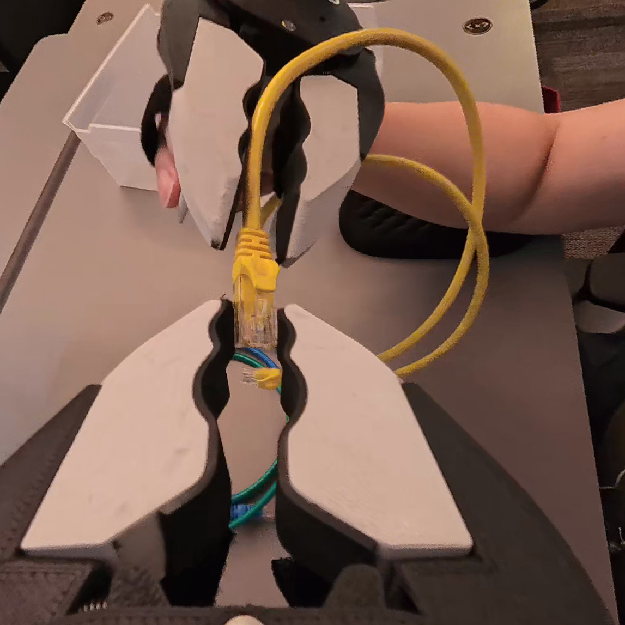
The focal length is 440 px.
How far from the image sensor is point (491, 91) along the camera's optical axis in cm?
56.1

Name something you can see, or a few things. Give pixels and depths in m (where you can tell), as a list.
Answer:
- grey table [97, 268]: 0.478 m
- yellow boot [251, 248]: 0.135 m
- yellow ethernet cord [479, 178]
- white bin [120, 110]: 0.523 m

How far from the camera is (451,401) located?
383 millimetres

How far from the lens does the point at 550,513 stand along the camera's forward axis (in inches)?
13.29

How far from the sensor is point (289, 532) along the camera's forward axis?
72mm

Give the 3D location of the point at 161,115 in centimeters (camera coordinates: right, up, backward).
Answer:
(-6.3, 8.0, -17.7)

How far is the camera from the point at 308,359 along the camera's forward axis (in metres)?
0.10

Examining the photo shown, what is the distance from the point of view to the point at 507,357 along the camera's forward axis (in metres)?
0.40

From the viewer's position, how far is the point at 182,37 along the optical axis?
15.8cm

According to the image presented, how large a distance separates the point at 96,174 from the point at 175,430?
577 mm

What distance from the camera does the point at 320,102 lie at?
0.574 ft

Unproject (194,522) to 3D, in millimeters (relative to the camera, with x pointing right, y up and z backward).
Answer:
(-19, -34, -66)
